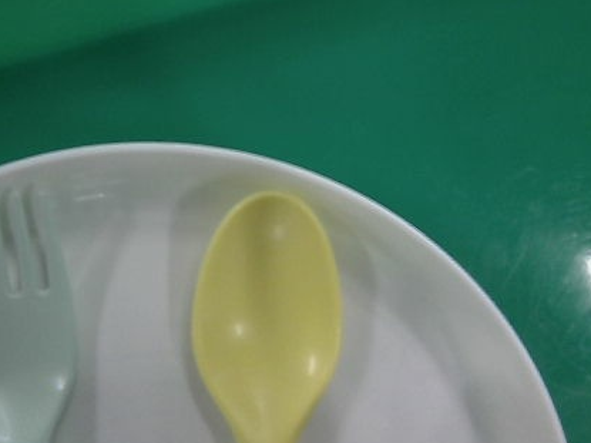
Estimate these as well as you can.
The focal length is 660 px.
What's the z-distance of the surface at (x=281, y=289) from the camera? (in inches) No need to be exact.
6 in.

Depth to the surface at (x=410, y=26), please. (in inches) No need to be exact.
6 in.

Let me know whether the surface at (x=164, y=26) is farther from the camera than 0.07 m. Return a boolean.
True

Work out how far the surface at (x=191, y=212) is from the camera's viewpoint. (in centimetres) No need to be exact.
14 cm.

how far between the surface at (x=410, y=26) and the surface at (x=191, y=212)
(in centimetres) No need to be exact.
7 cm.

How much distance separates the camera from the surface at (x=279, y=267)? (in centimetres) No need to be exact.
14 cm.

